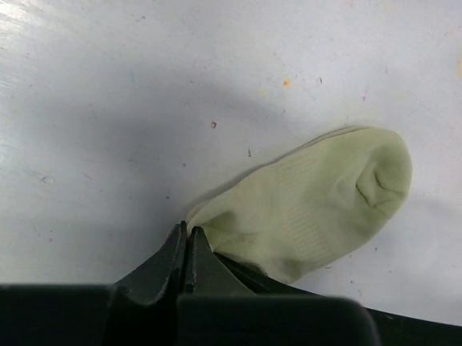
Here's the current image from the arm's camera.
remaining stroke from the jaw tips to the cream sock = 3 cm
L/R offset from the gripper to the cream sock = Right: 7 cm
